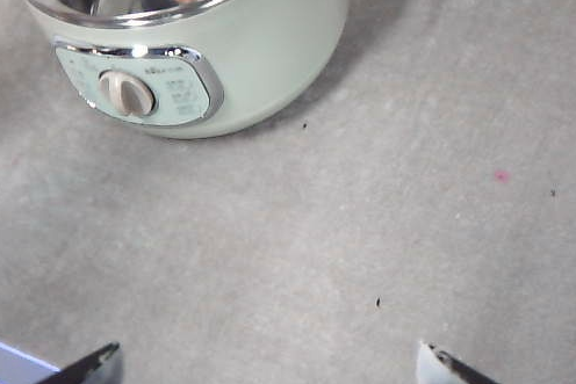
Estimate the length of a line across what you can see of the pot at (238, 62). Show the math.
Actual span ≈ 20.0 cm
Opposite edges: (58, 59), (329, 59)
Span in the image = 329 - 58 = 271 px
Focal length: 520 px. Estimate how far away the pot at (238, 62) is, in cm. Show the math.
Distance = focal length * actual span / span in the image = 520 * 20.0 / 271 = 38.4 cm
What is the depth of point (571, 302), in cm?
34.2
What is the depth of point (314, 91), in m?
0.45
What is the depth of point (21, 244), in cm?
43.3
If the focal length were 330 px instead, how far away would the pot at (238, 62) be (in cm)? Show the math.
Distance = focal length * actual span / span in the image = 330 * 20.0 / 271 = 24.4 cm
